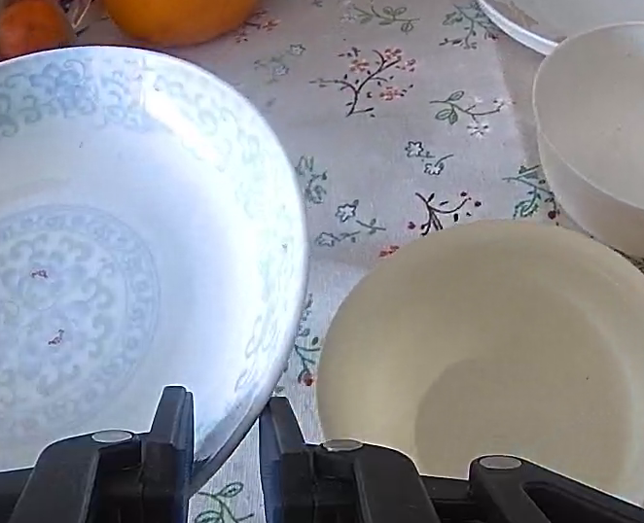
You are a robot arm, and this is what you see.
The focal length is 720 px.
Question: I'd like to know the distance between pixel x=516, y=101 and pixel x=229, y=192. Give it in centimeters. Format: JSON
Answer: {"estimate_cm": 20.0}

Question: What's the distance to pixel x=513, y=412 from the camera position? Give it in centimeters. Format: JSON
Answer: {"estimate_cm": 24.3}

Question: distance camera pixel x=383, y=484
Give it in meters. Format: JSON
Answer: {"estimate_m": 0.088}

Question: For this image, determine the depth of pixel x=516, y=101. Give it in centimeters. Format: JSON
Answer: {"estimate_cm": 33.4}

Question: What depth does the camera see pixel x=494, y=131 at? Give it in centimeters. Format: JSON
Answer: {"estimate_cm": 32.5}

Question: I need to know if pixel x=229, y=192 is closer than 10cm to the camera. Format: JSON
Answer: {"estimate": false}

